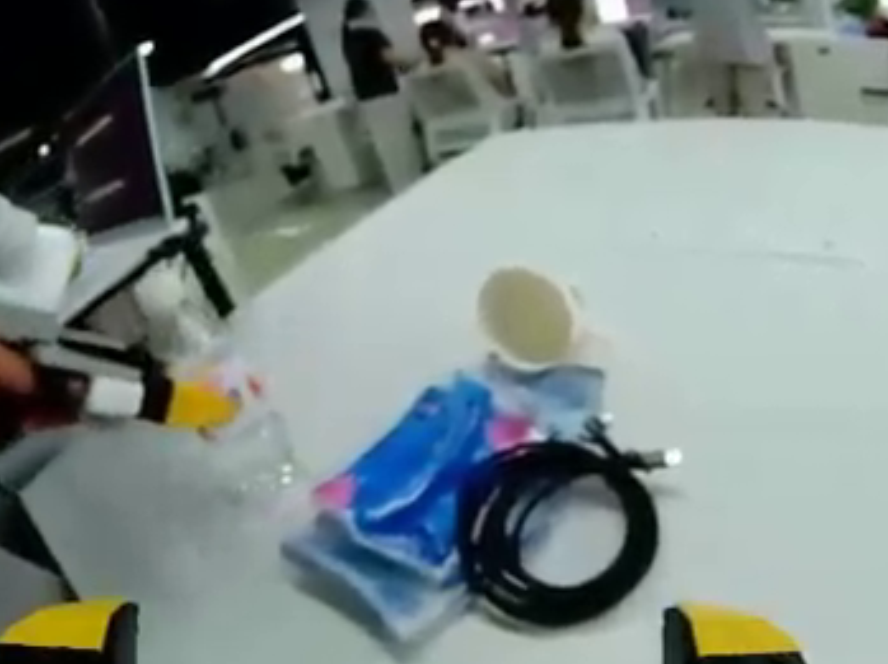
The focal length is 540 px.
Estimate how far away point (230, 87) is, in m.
4.543
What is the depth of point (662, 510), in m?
0.262
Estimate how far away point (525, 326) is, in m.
0.365
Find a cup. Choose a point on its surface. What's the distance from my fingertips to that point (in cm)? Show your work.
Where the fingertips would meet: pixel (429, 576), depth ~ 12.8 cm
Cup: pixel (533, 324), depth ~ 36.0 cm
Ahead = object depth - fingertip depth = 36.0 - 12.8 = 23.2 cm
Right of the fingertips ~ 9.0 cm
Down from the fingertips ~ -7.7 cm
Distance = sqrt(ahead**2 + right**2 + down**2) = sqrt(23.2**2 + 9.0**2 + (-7.7)**2) = 26.0 cm
